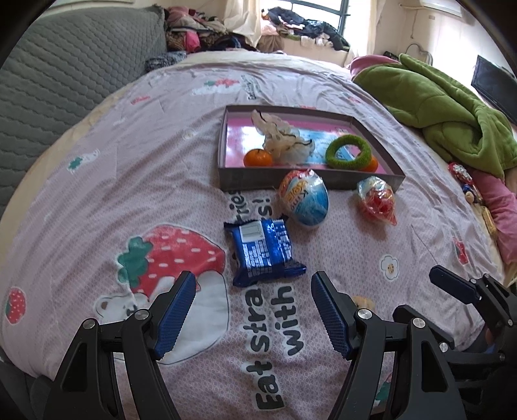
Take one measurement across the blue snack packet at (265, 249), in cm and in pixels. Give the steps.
True span ≈ 5.8 cm
Edges: (260, 219), (270, 280)
Span in pixels = √((270 − 260)² + (280 − 219)²) = 62 px
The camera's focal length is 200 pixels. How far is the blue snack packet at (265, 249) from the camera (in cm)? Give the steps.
Depth = focal length × true span ÷ span in pixels = 200 × 5.8 ÷ 62 = 18.7 cm
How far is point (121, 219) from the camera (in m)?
0.207
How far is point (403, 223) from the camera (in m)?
0.233
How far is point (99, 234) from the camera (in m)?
0.189
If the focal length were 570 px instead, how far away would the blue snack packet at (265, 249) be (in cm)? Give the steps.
Depth = focal length × true span ÷ span in pixels = 570 × 5.8 ÷ 62 = 53.3 cm
